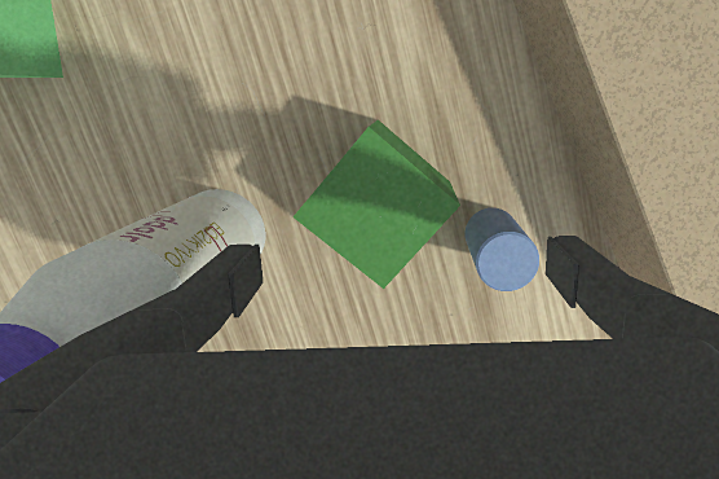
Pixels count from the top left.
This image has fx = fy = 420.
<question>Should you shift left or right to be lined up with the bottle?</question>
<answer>left</answer>
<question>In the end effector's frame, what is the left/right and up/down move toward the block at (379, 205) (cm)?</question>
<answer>left 0.9 and up 1.0</answer>
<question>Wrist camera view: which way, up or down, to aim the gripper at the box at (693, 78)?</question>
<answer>up</answer>
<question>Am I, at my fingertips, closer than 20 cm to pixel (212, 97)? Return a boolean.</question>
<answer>True</answer>
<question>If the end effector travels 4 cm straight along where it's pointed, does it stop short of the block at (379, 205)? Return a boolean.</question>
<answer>False</answer>
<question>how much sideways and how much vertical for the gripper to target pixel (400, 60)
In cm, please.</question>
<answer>left 0.1 and up 6.6</answer>
